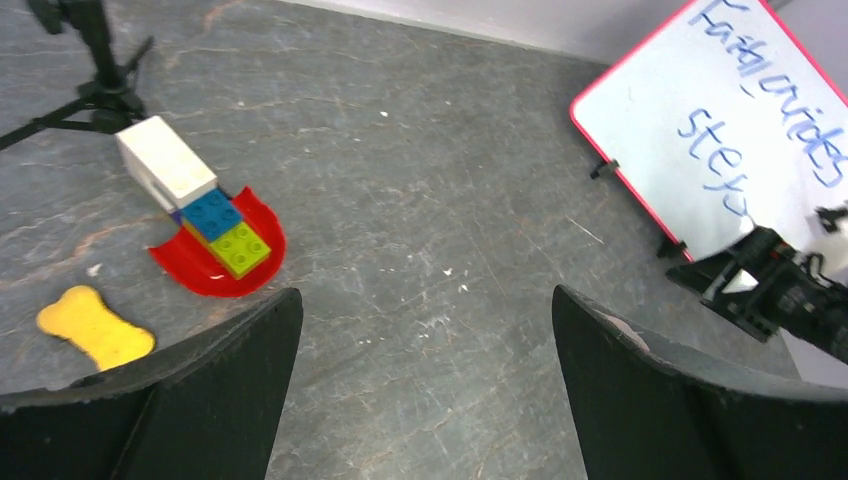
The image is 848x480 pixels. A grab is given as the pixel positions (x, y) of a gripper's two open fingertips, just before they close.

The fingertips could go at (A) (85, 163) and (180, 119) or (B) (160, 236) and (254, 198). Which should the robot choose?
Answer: B

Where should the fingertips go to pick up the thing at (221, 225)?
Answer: [[172, 229], [234, 193]]

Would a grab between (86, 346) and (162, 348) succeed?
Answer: No

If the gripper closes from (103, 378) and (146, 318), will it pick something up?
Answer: Yes

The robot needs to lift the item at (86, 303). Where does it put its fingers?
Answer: [[66, 361], [130, 305]]

